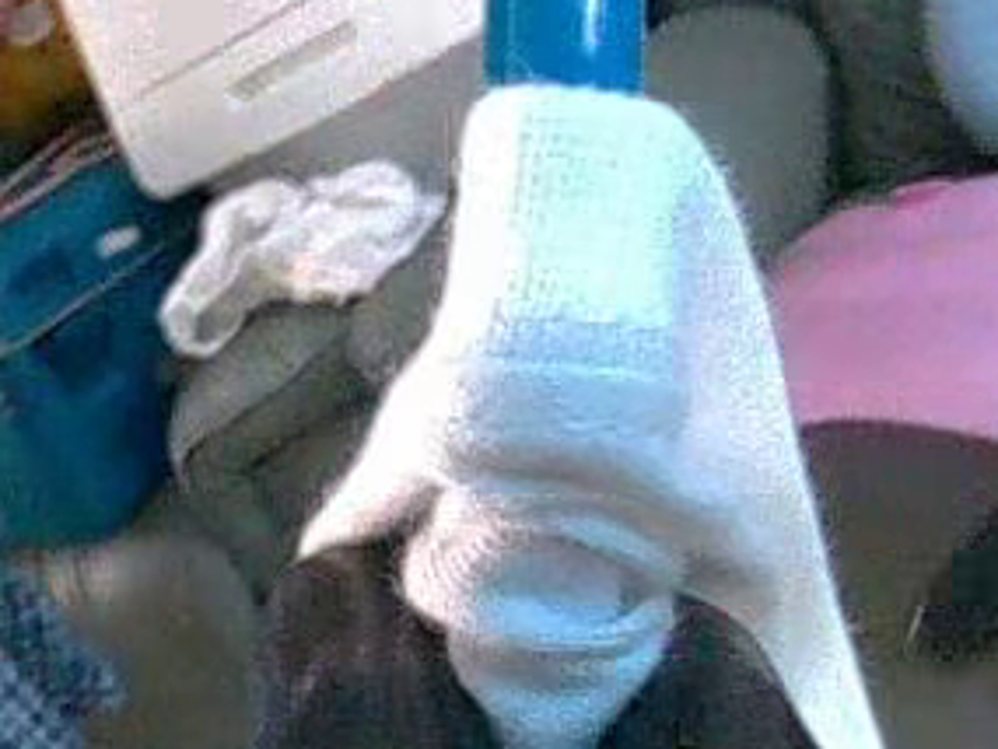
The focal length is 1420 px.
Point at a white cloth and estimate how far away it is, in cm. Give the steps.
Position in the image: (309, 243)
Edges: (170, 292), (428, 192)
Size in pixels = √((428 - 170)² + (292 - 192)²) = 277 px
Actual size ≈ 21.3 cm
Depth = focal length · actual size / size in pixels = 1420 · 21.3 / 277 = 109.2 cm
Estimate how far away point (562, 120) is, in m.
0.07
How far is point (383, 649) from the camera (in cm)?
7.4
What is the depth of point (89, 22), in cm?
117.6
